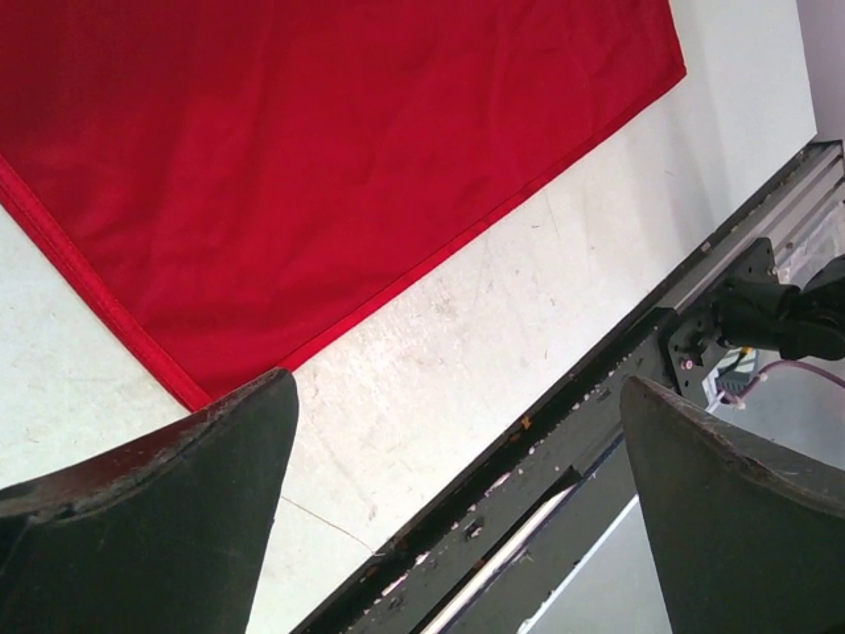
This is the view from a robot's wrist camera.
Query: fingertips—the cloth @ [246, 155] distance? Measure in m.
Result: 0.201
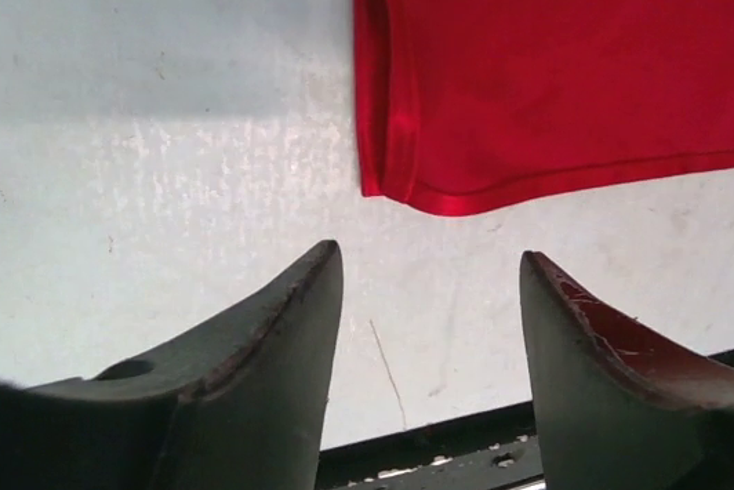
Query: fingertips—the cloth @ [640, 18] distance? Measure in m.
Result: 0.121
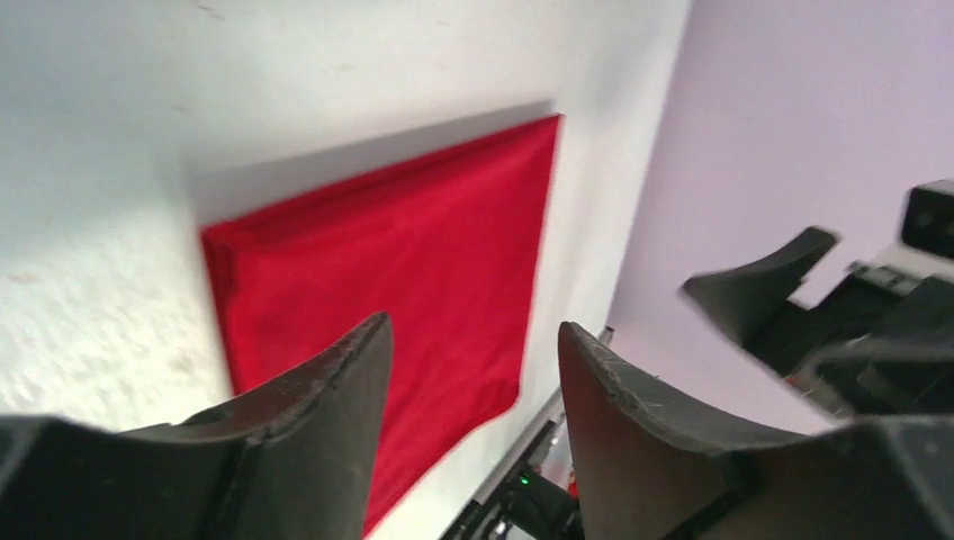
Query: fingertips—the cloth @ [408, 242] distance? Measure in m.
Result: 0.095
